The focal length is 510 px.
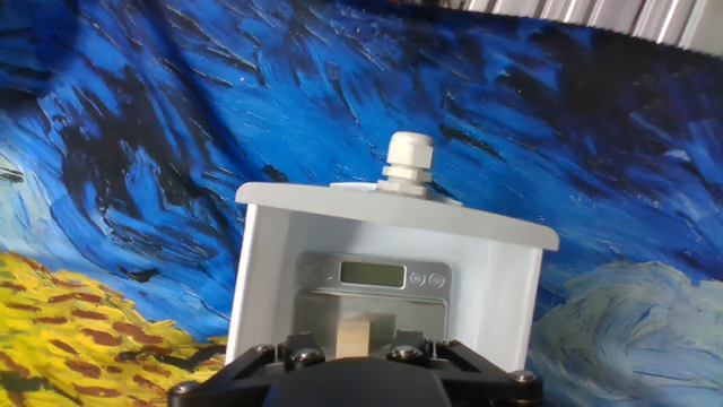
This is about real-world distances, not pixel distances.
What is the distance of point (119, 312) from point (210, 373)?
0.328 ft

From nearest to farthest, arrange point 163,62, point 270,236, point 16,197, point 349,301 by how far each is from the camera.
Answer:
1. point 270,236
2. point 349,301
3. point 163,62
4. point 16,197

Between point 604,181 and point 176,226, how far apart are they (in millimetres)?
378

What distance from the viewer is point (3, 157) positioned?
46.4 centimetres

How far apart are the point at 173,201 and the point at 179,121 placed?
7.3 cm

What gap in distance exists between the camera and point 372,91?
0.446m

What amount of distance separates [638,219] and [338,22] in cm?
31.0

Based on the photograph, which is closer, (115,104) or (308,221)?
(308,221)

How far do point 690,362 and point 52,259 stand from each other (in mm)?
573

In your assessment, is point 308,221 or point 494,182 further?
point 494,182

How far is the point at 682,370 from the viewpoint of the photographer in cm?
44.3

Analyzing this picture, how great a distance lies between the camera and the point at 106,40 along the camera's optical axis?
452 mm

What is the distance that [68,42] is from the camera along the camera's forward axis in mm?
454

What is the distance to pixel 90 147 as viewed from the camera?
45.9cm

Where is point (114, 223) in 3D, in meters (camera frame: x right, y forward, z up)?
(-0.226, 0.462, -0.022)

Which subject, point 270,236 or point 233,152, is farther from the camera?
point 233,152

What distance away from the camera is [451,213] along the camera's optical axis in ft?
0.856

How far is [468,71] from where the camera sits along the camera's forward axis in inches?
17.37

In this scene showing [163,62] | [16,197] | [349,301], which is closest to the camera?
[349,301]

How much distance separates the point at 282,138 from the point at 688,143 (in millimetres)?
348

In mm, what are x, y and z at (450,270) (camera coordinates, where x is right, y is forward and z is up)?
(56, 334, -47)

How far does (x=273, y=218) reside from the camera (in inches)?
11.93

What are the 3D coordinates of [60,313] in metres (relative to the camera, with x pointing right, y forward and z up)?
(-0.279, 0.469, -0.105)
